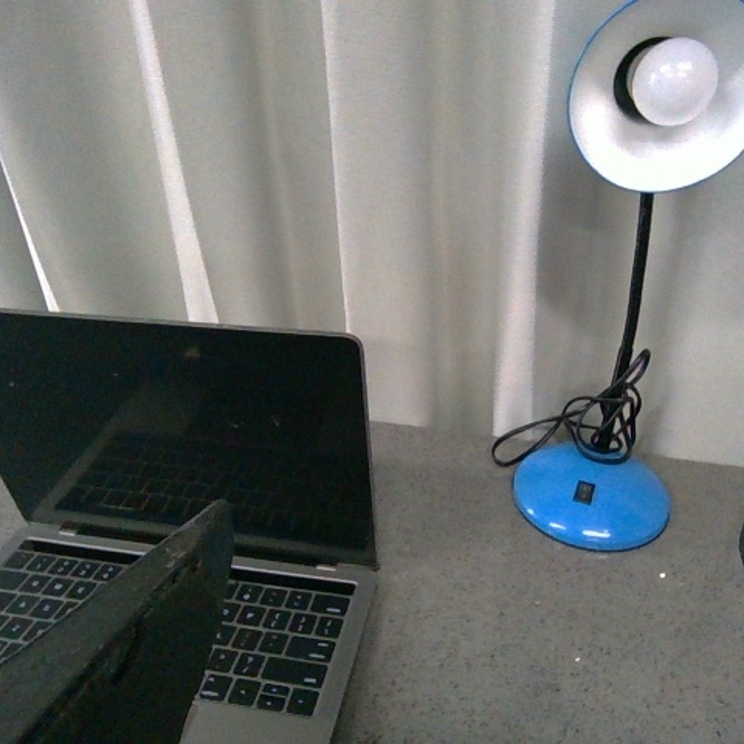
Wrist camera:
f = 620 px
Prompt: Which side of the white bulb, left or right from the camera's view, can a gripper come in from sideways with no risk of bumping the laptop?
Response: right

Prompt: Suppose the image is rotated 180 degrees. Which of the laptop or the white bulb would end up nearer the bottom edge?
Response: the white bulb

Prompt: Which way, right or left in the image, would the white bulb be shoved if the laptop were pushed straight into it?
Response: right

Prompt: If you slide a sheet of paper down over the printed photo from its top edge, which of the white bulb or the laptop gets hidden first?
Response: the white bulb

